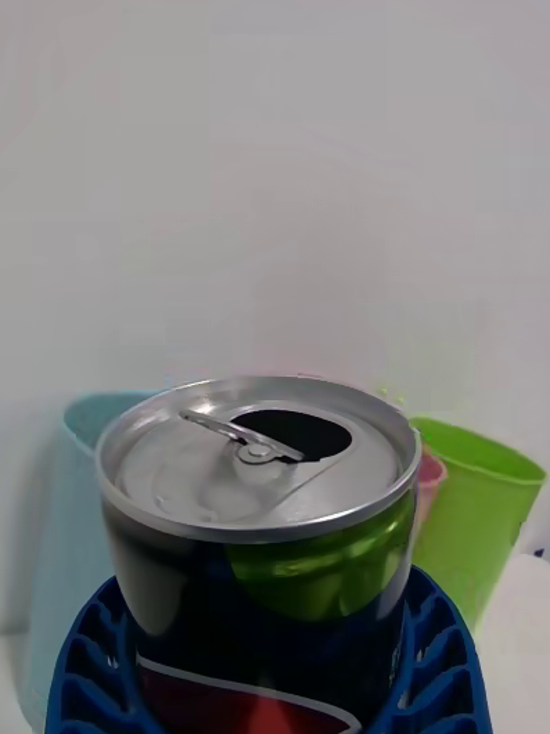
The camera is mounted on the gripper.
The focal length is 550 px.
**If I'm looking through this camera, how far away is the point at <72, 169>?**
372 mm.

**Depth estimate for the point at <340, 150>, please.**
469 mm.

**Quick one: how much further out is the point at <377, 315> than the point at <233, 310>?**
82 mm.

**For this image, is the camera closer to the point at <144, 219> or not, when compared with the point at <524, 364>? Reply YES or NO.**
YES.

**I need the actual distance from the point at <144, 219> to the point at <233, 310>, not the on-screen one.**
105 mm.

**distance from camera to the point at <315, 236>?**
482 mm.

